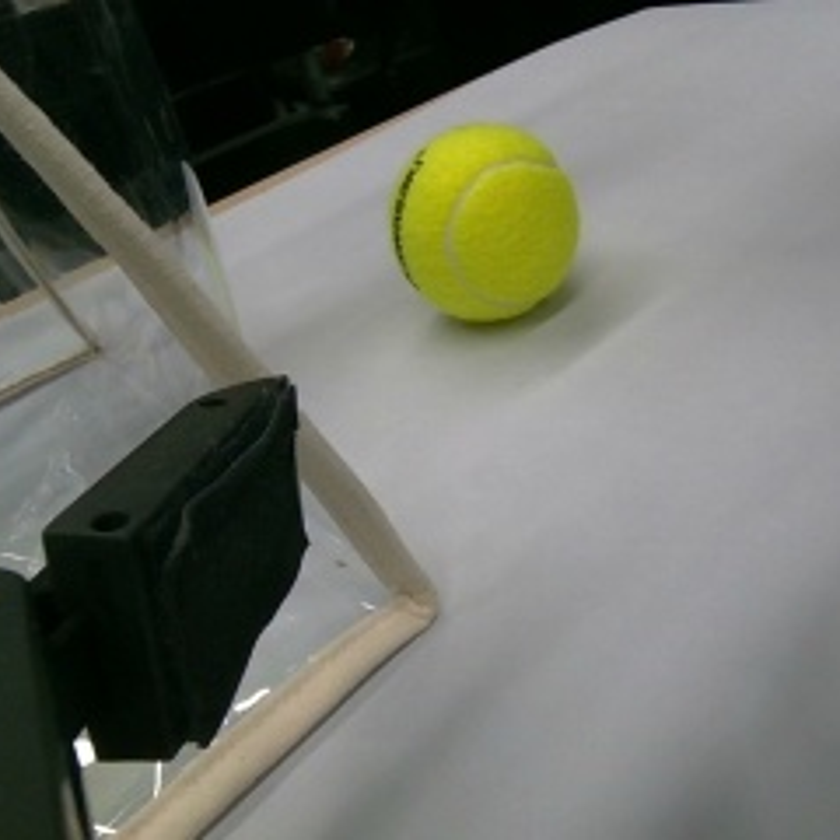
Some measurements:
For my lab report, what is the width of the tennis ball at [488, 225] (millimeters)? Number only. 60
